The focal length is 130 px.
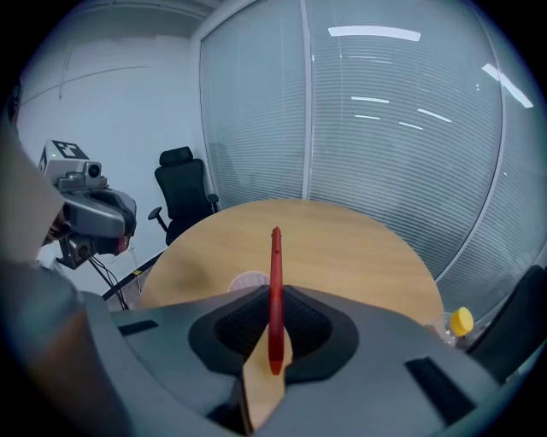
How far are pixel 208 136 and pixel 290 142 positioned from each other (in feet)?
2.988

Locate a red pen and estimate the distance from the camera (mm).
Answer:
(275, 282), 115 mm

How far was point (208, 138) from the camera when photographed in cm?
108.8

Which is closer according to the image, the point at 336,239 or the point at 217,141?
the point at 336,239

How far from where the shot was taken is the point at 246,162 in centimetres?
97.9

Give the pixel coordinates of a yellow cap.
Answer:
(457,323)

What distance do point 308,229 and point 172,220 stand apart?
1573mm

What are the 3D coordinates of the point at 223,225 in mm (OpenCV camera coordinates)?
(-227, 25, 550)

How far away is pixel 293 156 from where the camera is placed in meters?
0.759

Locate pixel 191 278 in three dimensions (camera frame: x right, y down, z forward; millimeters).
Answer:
(-240, 169, 314)

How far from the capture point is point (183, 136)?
1103 mm

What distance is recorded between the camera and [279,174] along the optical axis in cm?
87.6

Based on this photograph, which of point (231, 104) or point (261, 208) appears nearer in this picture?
point (261, 208)

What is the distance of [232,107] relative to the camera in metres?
0.796

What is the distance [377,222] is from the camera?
0.548 m

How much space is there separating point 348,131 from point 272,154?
0.495 m

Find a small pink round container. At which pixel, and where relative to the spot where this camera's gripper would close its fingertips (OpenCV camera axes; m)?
(249, 281), offset (-0.043, 0.067, 0.131)

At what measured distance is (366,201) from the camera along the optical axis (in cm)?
63.4

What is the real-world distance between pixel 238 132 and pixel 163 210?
119.2 centimetres

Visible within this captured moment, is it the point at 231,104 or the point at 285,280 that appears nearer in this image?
the point at 285,280
